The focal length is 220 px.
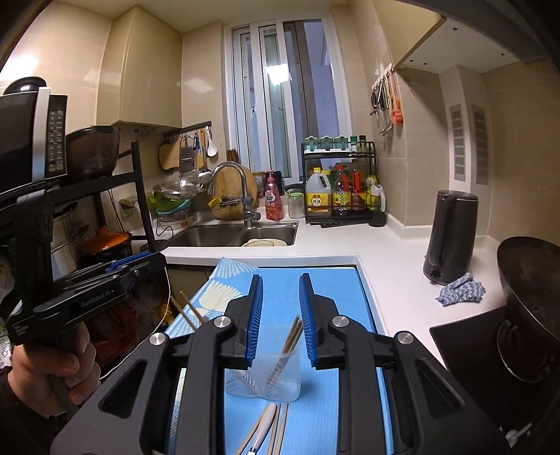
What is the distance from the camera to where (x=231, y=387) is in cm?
29.8

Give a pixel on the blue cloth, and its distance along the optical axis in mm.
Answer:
(336, 291), 590 mm

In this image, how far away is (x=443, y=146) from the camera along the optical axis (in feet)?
2.036

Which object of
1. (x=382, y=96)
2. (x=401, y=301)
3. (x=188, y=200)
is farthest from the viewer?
(x=188, y=200)

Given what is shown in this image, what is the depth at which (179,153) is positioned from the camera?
4.103 ft

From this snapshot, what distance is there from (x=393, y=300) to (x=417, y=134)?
0.614 meters

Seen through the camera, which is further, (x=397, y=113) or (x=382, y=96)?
(x=382, y=96)

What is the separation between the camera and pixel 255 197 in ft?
3.980

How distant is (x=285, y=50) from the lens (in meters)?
1.045

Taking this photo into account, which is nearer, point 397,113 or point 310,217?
point 397,113

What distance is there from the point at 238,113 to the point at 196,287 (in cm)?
109.1

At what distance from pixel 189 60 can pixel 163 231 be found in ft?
3.868

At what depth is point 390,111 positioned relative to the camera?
0.693 meters

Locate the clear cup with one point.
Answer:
(270, 380)

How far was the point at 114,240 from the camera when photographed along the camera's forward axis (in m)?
0.632

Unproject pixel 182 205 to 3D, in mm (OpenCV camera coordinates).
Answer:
(-575, -142, 1179)

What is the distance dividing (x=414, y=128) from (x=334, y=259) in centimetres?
58.7

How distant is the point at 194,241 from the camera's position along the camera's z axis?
4.093ft

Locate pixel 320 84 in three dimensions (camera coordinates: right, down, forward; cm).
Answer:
(25.0, -90.3, 110.7)
